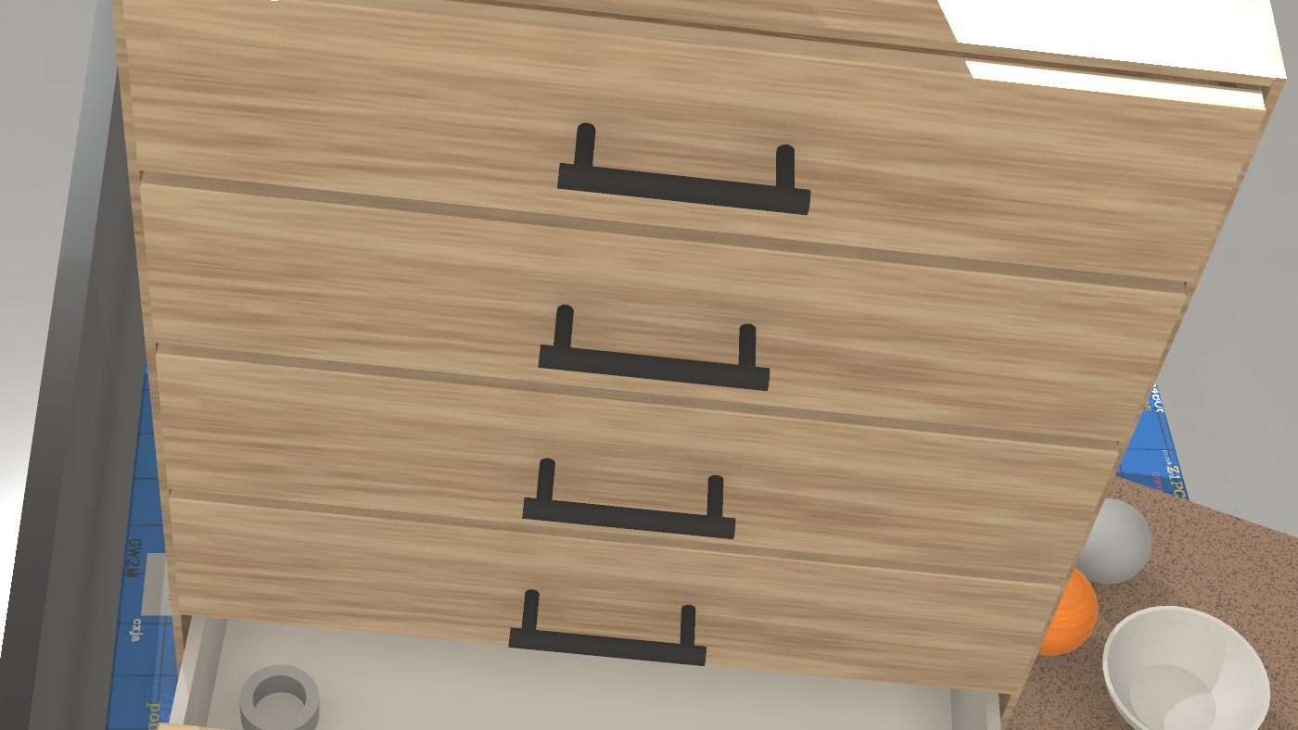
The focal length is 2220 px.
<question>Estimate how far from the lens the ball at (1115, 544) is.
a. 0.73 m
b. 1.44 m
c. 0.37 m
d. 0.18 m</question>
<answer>b. 1.44 m</answer>
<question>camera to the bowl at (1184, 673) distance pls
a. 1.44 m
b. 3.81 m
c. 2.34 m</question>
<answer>a. 1.44 m</answer>
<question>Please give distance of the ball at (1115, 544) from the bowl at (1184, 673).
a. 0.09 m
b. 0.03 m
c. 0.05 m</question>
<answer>a. 0.09 m</answer>
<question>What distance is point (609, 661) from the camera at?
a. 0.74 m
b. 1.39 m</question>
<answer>b. 1.39 m</answer>
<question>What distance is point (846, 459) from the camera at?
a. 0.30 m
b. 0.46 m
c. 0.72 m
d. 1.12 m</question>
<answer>d. 1.12 m</answer>
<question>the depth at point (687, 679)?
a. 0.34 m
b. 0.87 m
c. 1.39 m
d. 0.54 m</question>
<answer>c. 1.39 m</answer>
